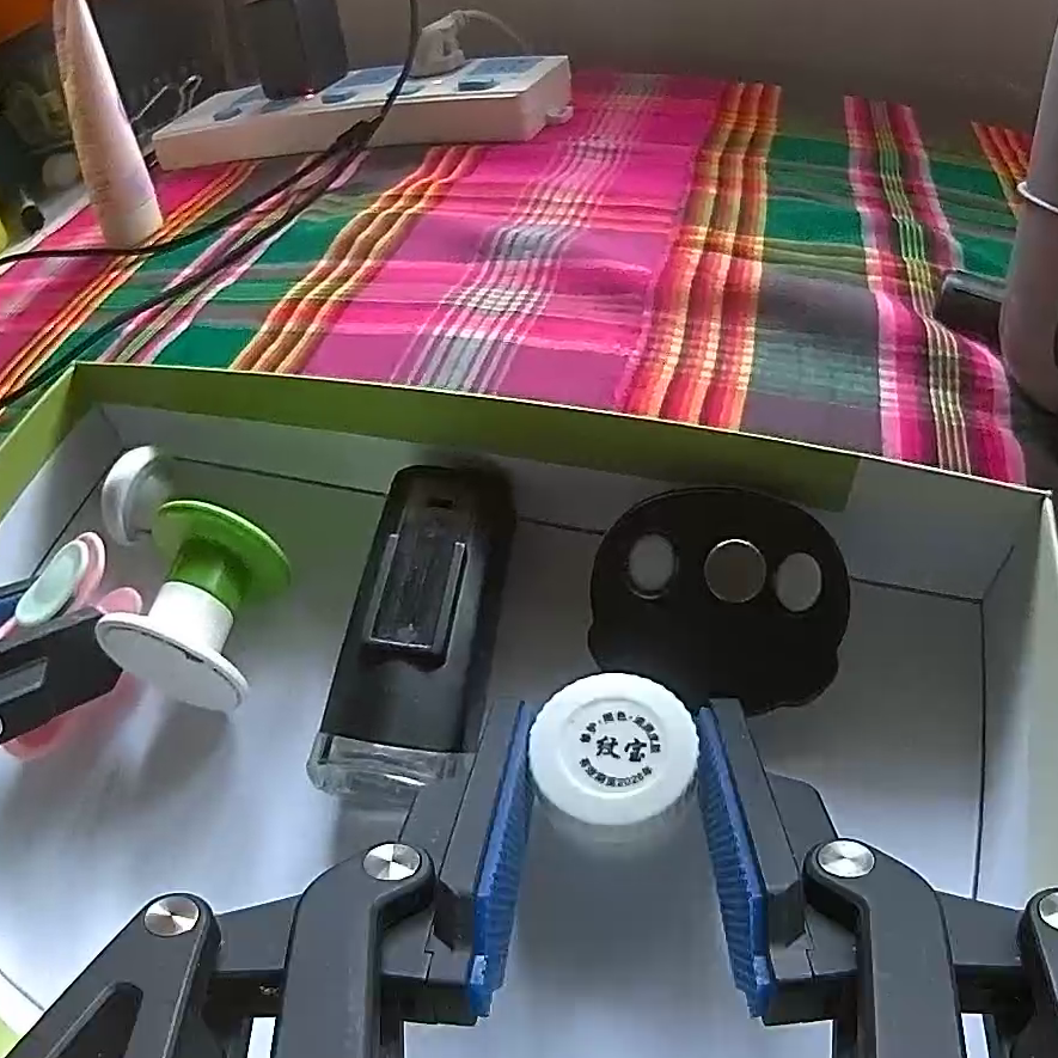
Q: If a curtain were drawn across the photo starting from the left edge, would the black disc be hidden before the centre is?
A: no
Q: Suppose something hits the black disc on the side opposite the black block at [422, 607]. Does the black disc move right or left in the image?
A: left
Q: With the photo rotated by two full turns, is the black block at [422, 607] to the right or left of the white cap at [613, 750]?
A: left
